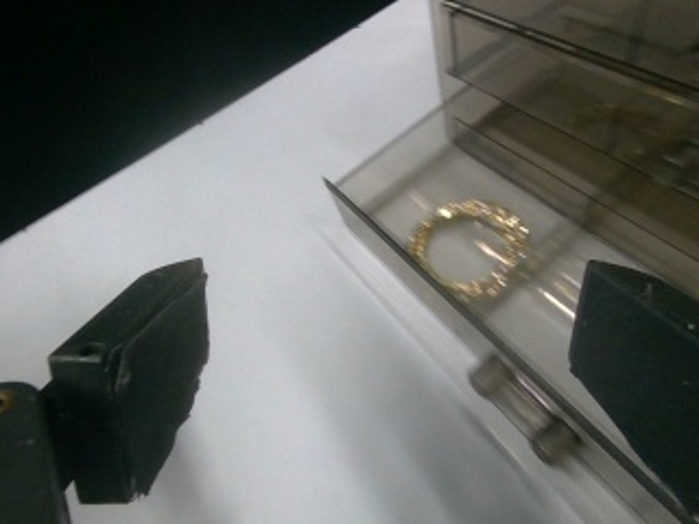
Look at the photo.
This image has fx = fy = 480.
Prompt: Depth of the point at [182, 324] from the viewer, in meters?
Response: 0.078

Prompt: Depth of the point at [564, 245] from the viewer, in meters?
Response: 0.184

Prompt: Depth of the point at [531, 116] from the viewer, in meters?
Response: 0.176

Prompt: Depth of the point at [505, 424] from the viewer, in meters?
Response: 0.155

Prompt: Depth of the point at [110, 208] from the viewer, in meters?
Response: 0.278

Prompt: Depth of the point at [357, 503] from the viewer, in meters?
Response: 0.153

